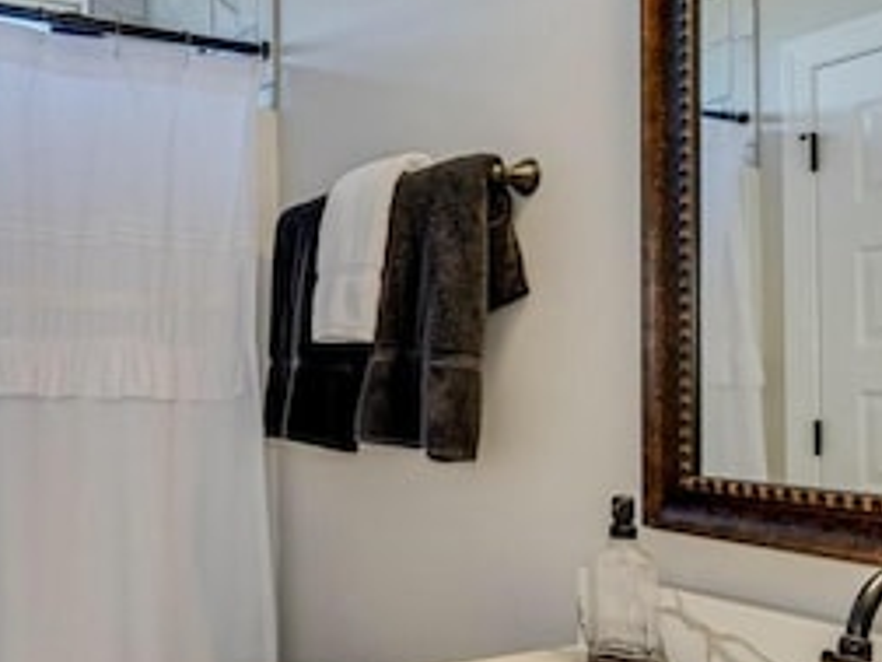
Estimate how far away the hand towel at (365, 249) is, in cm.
170.6
